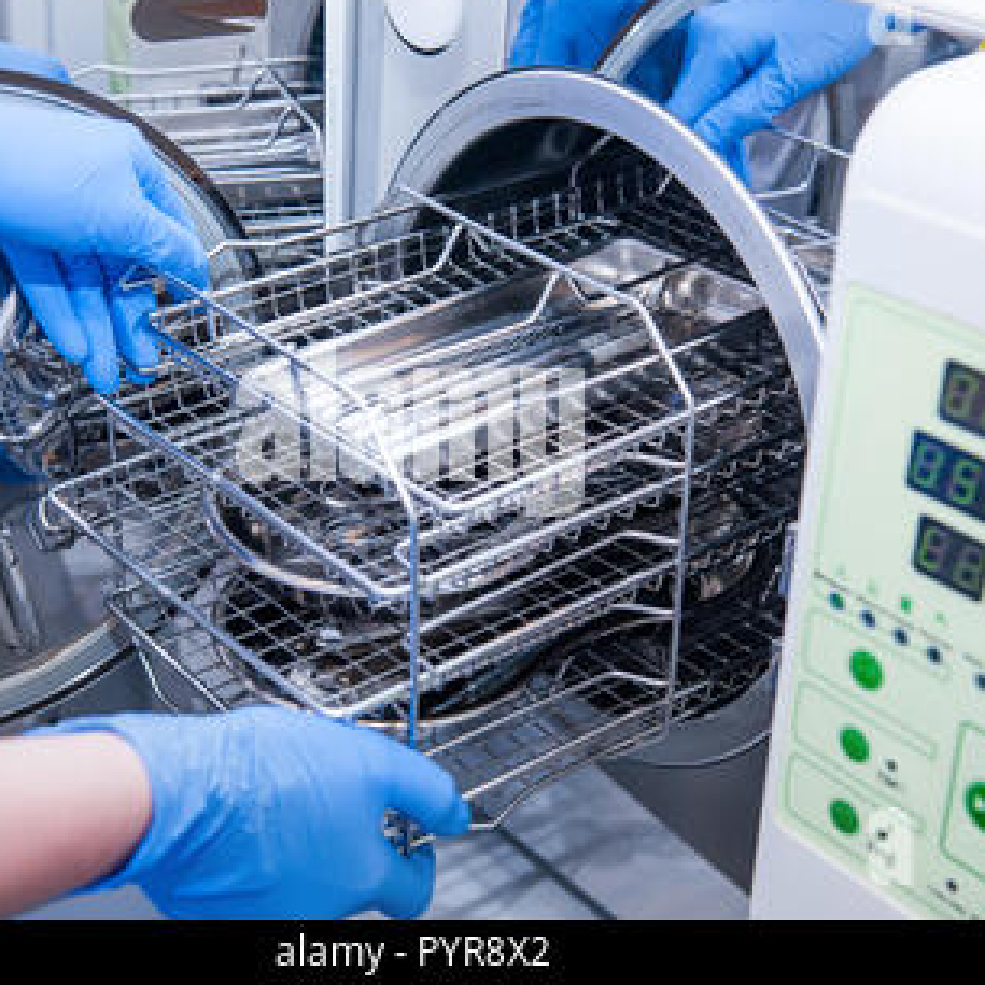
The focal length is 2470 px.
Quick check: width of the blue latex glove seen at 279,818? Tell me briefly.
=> Edge to edge, the blue latex glove seen at 279,818 spans 0.087 m.
